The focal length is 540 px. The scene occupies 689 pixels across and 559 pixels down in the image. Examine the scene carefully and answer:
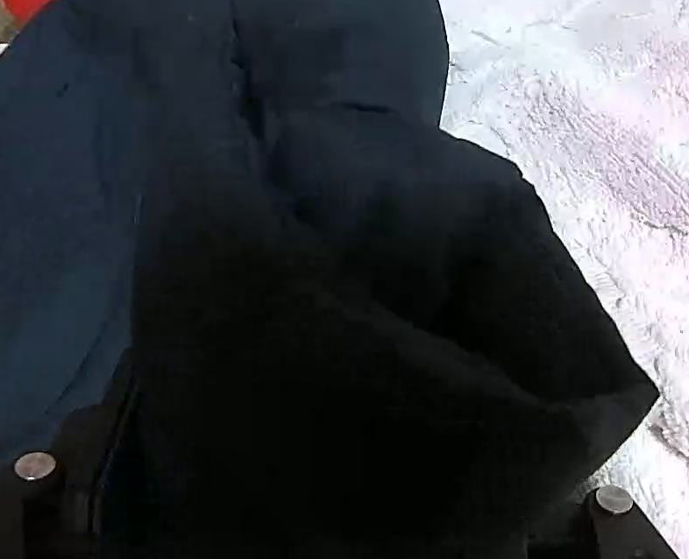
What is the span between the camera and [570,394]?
0.308ft

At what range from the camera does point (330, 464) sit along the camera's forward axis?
0.298 feet

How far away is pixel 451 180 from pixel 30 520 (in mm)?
95

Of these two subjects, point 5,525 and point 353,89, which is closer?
point 5,525

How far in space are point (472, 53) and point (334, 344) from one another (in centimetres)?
12.0

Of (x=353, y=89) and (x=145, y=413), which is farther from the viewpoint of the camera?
(x=353, y=89)

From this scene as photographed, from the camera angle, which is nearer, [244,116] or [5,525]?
[5,525]

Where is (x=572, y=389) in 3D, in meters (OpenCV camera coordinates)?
(0.044, 0.021, 0.094)

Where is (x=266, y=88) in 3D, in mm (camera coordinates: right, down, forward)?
(-20, -50, 135)

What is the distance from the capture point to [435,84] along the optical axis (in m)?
0.127

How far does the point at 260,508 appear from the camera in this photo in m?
0.091

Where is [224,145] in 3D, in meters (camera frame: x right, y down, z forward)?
(-0.028, -0.031, 0.121)

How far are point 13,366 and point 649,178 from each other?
0.184 metres

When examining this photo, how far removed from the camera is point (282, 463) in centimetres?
9.2

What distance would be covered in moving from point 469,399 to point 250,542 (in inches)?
1.83

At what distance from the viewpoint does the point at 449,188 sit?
10.3cm

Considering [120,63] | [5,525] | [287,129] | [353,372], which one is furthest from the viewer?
[120,63]

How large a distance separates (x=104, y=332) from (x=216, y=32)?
99mm

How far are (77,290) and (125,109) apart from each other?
0.065 metres

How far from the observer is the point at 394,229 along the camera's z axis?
103mm

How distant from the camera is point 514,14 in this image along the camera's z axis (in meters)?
0.164

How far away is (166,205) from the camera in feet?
0.383

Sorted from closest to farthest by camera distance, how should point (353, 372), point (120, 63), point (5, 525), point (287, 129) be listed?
1. point (5, 525)
2. point (353, 372)
3. point (287, 129)
4. point (120, 63)
